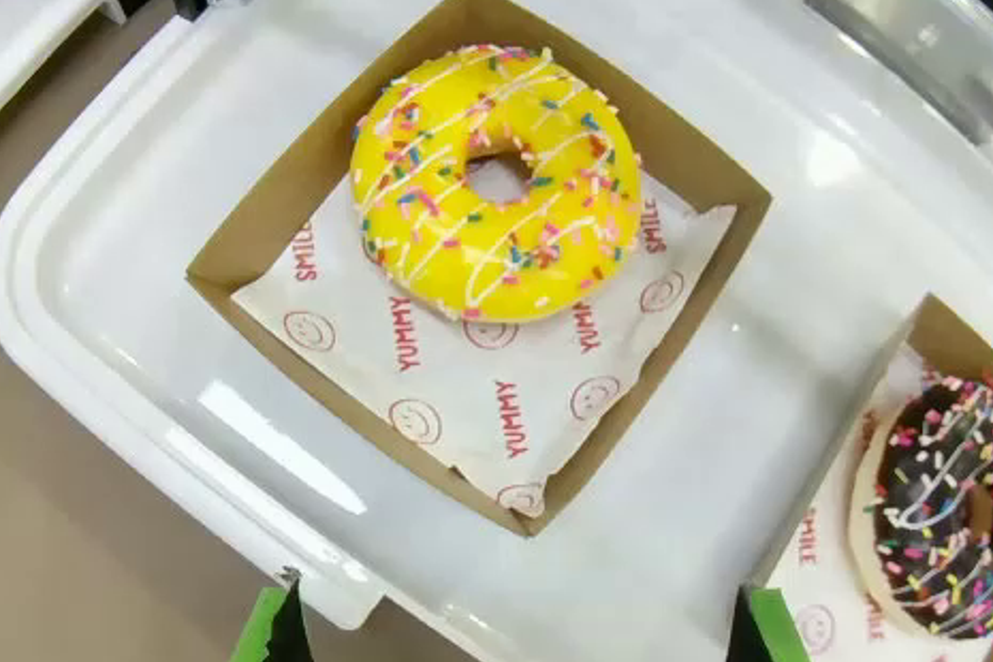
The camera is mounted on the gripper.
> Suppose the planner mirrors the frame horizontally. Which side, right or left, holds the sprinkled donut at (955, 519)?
Left.
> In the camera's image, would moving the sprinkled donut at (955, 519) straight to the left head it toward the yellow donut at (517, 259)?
Yes.
